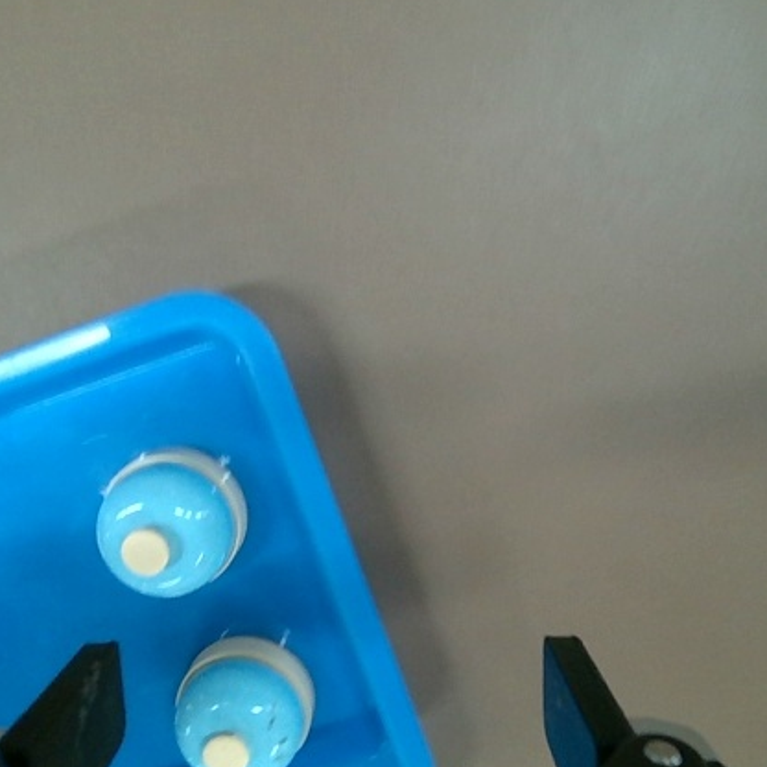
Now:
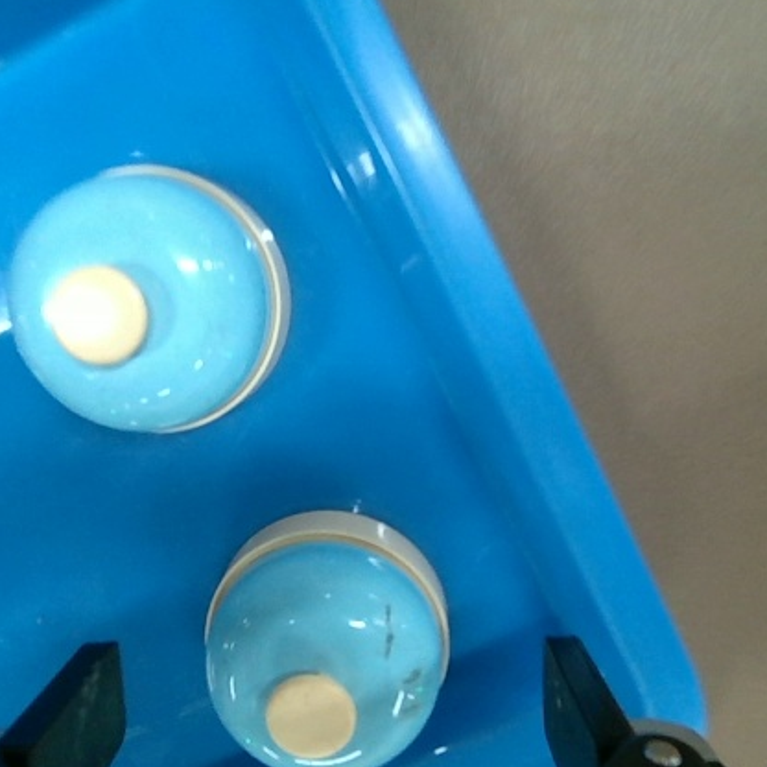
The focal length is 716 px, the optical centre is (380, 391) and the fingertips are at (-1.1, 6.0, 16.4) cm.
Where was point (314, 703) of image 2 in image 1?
[228, 748]
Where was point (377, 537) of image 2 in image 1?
[276, 658]
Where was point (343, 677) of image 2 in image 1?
[245, 737]
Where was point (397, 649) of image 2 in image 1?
[275, 726]
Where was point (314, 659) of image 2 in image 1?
[231, 726]
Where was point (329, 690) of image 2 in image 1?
[236, 743]
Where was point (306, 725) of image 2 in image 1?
[223, 759]
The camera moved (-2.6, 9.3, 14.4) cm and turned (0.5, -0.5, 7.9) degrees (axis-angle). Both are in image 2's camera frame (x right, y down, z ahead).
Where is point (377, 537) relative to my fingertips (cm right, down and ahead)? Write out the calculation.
Match in image 1: (276, 658)
Lens distortion: small
Corrected for the turn = (276, 658) rotated by (-0.5, 0.5, -7.9) degrees = (320, 676)
Disparity in y = 676 - 537 = 139 px
Pixels from centre = 676 - 391 = 285 px
Depth = (focal length * move down - pixels from centre * move ahead) / disparity = (716 * 9.3 - 285 * 14.4) / 139 = (6658.8 - 4104) / 139 = 2554.8 / 139 = 18.4 cm
Right of the camera = (x - centre x) * depth / focal length = (377 - 380) * 18.4 / 716 = -0.1 cm
Down from the camera = (y - centre y) * depth / focal length = (537 - 391) * 18.4 / 716 = 3.8 cm
From the fingertips = (right, down, depth) - fingertips = (-0.1, 3.8, 18.4) - (-1.1, 6.0, 16.4) = (1.0, -2.2, 2.0) cm
Between the fingers? no
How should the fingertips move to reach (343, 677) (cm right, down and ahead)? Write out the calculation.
Match in image 1: (245, 737)
Lens distortion: small
Corrected for the turn = (245, 737) rotated by (-0.5, 0.5, -7.9) degrees = (300, 759)
Disparity in y = 759 - 677 = 82 px
Pixels from centre = 759 - 391 = 368 px
Depth = (focal length * move down - pixels from centre * move ahead) / disparity = (716 * 9.3 - 368 * 14.4) / 82 = (6658.8 - 5299.2) / 82 = 1359.6 / 82 = 16.6 cm
Right of the camera = (x - centre x) * depth / focal length = (343 - 380) * 16.6 / 716 = -0.9 cm
Down from the camera = (y - centre y) * depth / focal length = (677 - 391) * 16.6 / 716 = 6.6 cm
From the fingertips = (right, down, depth) - fingertips = (-0.9, 6.6, 16.6) - (-1.1, 6.0, 16.4) = (0.2, 0.6, 0.2) cm
Between the fingers? yes
